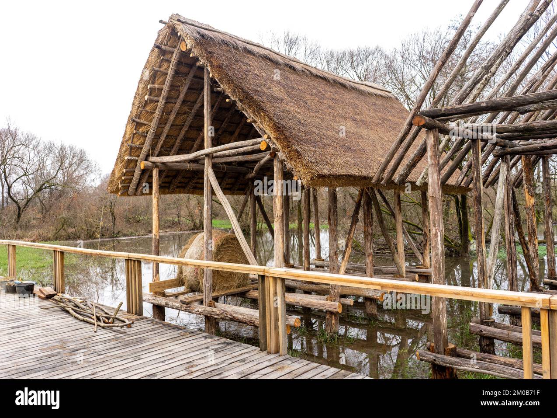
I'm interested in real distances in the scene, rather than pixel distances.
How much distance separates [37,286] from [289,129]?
23.6 ft

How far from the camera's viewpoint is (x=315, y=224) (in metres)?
11.2

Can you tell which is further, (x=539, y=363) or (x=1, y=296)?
(x=1, y=296)

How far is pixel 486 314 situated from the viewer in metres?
6.01

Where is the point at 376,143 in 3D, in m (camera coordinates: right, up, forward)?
(2.10, 1.41, 8.77)

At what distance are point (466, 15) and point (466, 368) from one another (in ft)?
14.0

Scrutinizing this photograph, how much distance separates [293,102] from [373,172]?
195 cm

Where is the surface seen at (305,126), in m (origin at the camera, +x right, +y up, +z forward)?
(0.45, 1.41, 6.94)

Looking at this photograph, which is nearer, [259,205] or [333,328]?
[333,328]

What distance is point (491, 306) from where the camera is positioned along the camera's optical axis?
253 inches

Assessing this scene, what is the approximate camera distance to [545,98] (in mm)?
4371

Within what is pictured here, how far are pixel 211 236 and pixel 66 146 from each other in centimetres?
3517

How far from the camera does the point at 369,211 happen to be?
28.3 ft

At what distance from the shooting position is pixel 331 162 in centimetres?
647

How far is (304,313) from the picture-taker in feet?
30.9

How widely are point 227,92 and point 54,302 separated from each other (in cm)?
458

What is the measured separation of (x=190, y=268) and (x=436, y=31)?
16.0 metres

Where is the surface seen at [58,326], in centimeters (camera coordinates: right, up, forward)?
(-297, -159, 552)

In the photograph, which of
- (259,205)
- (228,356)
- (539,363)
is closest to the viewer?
(228,356)

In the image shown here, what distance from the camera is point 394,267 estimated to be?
418 inches

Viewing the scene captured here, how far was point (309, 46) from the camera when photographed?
2260 centimetres
